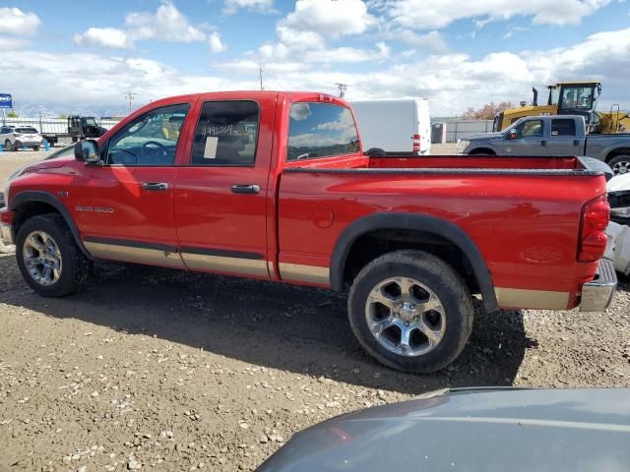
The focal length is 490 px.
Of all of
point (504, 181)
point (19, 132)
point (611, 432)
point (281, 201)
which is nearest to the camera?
point (611, 432)

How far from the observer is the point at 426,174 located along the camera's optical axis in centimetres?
317

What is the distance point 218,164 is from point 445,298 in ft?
6.54

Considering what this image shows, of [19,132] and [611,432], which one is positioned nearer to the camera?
[611,432]

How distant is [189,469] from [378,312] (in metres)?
1.61

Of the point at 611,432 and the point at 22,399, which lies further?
the point at 22,399

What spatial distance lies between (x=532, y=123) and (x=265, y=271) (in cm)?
1227

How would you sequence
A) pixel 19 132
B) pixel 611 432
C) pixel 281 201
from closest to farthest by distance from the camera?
pixel 611 432 < pixel 281 201 < pixel 19 132

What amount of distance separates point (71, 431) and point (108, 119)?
55.5m

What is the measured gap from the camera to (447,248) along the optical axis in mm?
3465

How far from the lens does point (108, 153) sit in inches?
175

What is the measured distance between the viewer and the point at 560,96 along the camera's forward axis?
64.0 feet

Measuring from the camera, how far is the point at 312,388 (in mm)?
3219

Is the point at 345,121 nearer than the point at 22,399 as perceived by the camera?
No

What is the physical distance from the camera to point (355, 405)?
3.03 metres

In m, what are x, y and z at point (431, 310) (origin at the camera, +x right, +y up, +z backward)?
(0.77, -0.49, -3.27)

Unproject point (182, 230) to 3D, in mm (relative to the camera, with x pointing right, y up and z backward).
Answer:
(-1081, 44, -4035)

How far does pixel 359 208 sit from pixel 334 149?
4.46ft

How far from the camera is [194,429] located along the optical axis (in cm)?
279

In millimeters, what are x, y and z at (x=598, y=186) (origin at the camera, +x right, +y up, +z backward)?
(1591, 279, -2779)

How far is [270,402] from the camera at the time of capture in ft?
10.0

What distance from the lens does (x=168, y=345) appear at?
3.83 meters

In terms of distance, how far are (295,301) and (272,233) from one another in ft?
4.11
